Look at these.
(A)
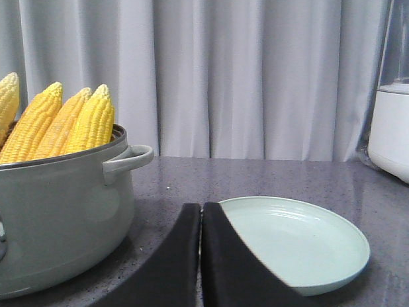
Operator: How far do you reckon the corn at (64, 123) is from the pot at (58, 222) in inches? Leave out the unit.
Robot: 6.2
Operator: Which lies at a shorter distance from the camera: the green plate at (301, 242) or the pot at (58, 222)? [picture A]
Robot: pot
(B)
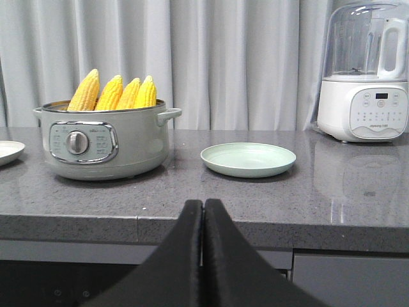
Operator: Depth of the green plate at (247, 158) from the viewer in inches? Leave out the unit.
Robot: 27.4
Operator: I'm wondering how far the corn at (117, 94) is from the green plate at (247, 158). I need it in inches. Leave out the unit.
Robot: 12.6
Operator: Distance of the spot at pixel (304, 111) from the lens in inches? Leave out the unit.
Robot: 40.5
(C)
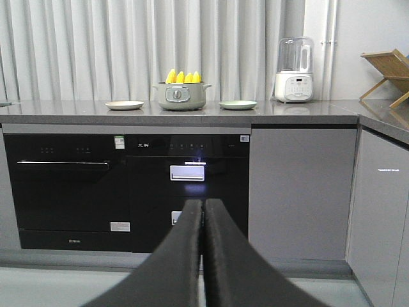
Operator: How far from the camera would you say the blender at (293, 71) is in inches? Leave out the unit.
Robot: 70.6
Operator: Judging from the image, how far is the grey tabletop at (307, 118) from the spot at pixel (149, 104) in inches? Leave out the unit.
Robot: 34.1
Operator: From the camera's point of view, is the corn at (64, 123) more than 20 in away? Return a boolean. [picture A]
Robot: false
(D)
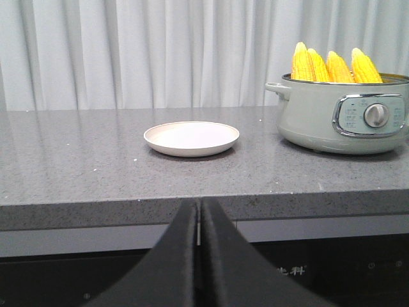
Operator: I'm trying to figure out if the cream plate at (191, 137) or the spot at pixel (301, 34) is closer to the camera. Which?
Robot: cream plate at (191, 137)
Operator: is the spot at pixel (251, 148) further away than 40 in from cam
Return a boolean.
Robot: false
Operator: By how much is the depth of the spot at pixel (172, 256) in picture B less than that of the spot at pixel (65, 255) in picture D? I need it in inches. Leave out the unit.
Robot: 15.4
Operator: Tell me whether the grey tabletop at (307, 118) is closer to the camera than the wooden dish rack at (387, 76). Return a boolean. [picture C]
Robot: true
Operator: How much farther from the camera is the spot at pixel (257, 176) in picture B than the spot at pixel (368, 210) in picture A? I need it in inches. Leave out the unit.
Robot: 3.1
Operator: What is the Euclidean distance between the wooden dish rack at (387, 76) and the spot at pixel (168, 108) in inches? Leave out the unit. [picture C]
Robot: 48.6
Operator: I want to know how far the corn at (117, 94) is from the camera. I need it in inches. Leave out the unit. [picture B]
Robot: 27.7
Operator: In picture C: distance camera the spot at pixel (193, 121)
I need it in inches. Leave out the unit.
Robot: 56.2
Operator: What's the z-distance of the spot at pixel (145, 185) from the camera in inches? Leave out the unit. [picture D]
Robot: 19.0
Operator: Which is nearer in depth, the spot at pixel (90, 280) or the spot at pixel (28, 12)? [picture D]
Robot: spot at pixel (90, 280)
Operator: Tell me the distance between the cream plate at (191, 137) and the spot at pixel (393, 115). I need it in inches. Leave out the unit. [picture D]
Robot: 14.6
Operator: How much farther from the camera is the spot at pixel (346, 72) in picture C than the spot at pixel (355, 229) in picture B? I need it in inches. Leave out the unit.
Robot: 59.0
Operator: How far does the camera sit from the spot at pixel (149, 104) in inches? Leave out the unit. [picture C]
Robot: 70.5
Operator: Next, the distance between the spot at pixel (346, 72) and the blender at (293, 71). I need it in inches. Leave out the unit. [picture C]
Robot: 14.8
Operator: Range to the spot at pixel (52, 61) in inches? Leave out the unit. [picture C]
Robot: 81.8
